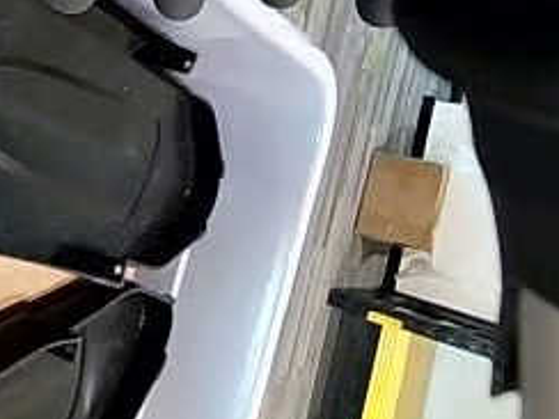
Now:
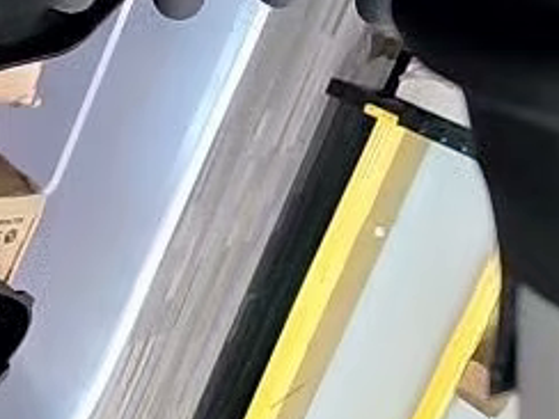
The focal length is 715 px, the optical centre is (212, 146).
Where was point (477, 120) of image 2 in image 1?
on the gripper
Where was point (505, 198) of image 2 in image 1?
on the gripper
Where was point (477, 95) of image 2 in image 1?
on the gripper
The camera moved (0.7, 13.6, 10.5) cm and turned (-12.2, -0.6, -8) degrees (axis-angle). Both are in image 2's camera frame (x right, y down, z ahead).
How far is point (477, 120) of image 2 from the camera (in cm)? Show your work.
Same point in image 1: it moves with the camera, so can't triangulate
Depth by eye ≈ 6.5 cm
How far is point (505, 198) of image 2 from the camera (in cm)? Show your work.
Same point in image 1: it moves with the camera, so can't triangulate
Depth by eye ≈ 6.5 cm
